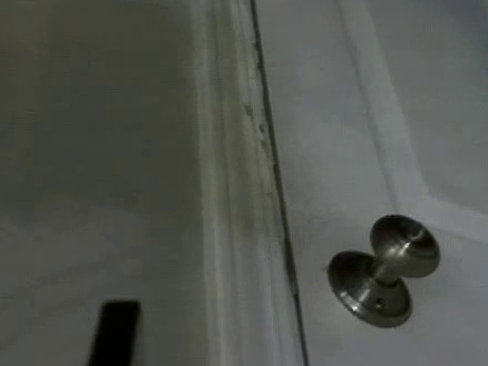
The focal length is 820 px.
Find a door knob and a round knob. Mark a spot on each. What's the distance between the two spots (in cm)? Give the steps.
Door knob: pixel (369, 275), depth ≈ 59.8 cm
Round knob: pixel (403, 241), depth ≈ 57.0 cm
Difference across the image ≈ 3.1 cm
Depth difference = 59.8 - 57.0 = 2.8 cm
Straight-line distance = √(difference across the image² + depth difference²) = √(3.1² + 2.8²) = 4.2 cm
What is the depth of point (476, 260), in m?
0.71
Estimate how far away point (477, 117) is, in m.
0.90
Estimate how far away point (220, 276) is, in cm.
53.9
